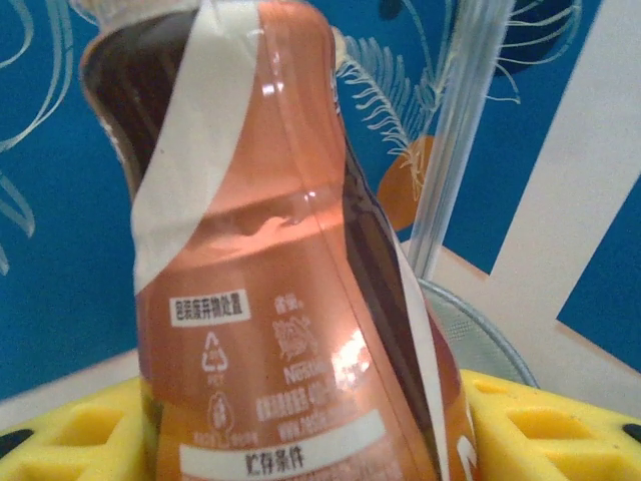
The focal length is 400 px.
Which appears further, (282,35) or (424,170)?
(424,170)

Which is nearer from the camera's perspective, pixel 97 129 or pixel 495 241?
pixel 97 129

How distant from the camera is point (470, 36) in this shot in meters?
0.506

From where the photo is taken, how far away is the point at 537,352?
0.588 metres

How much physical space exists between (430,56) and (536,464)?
0.527 meters

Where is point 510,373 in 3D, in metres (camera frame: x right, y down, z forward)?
(0.139, 0.098, 0.287)

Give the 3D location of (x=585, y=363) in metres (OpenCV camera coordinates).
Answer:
(0.362, 0.169, 0.534)

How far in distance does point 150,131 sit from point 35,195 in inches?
12.70

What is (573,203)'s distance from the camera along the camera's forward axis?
1.614ft

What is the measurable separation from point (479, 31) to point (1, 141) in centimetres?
52.5

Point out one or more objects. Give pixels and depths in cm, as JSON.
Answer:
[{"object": "orange-brown label", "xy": [260, 291], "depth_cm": 5.8}]

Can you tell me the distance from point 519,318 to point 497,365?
34.4 centimetres

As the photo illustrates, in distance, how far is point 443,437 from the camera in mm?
61

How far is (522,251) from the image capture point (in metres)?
0.565

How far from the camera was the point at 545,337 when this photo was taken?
0.571 metres

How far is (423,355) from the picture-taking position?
0.063 meters

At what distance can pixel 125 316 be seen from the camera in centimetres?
42.1

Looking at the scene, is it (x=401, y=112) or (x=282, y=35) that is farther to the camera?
(x=401, y=112)
